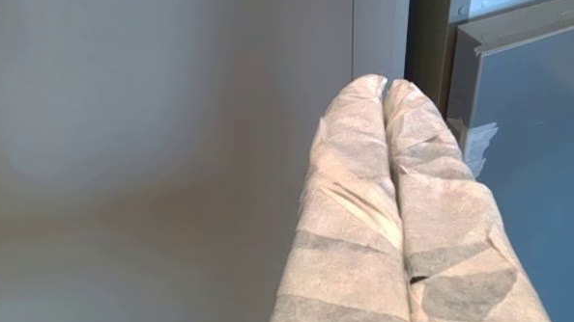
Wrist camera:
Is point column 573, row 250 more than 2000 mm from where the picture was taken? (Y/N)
N
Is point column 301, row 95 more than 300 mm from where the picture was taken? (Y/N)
Y
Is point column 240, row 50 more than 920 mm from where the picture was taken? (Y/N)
N
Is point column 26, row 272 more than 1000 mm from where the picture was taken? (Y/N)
N
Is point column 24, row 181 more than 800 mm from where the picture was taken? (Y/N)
N
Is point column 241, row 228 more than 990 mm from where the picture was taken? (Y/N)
N
